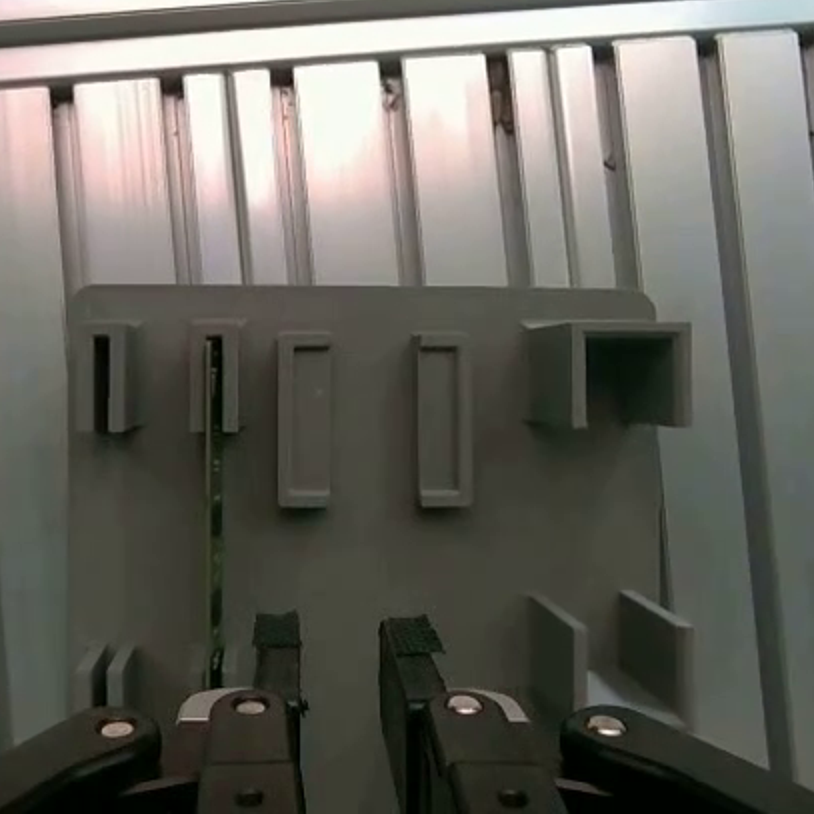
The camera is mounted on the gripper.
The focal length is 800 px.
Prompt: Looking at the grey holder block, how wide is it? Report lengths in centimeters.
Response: 1.8 centimeters.

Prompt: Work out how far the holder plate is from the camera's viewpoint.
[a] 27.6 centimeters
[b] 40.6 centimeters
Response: [a]

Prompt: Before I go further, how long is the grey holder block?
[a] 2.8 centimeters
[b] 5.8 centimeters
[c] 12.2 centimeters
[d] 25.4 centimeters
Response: [b]

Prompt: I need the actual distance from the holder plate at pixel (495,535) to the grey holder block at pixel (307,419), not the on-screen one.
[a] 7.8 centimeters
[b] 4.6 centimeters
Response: [a]

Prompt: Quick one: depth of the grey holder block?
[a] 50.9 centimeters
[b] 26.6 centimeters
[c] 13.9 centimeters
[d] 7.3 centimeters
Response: [b]

